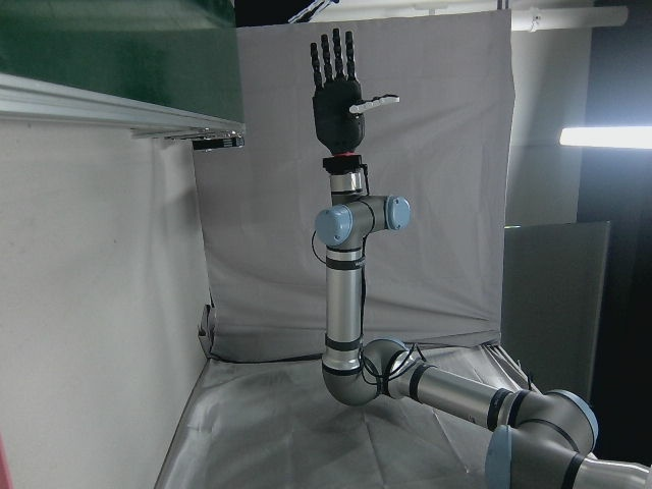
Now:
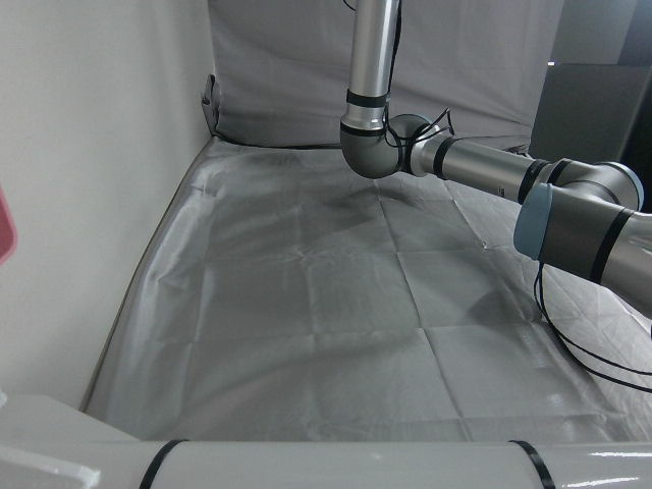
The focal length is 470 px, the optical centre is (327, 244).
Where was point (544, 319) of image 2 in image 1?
out of view
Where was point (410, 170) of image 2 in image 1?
[388, 394]
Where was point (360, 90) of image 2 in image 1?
[336, 337]
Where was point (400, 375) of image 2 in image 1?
out of view
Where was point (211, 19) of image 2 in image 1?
[206, 257]
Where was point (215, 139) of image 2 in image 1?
[210, 362]
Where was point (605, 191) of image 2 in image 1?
[558, 431]
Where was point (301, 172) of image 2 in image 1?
[290, 392]
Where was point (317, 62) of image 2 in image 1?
[300, 284]
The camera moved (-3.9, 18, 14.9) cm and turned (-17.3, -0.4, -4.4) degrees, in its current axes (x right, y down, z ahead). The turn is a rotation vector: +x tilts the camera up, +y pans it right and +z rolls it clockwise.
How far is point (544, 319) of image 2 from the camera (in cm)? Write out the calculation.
In image 1: out of view, so can't triangulate
Depth by eye ≈ 78.0 cm
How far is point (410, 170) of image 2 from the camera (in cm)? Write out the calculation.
In image 1: (388, 394)
Lens distortion: small
Without the rotation = (388, 394) rotated by (17.3, 0.4, 4.4) degrees = (382, 252)
Disparity in y = 252 - 170 = 82 px
Pixels from centre = 252 - 244 = 8 px
Depth = (focal length * move down - pixels from centre * move ahead) / disparity = (470 * 18 - 8 * 14.9) / 82 = (8460 - 119.2) / 82 = 8340.8 / 82 = 101.7 cm
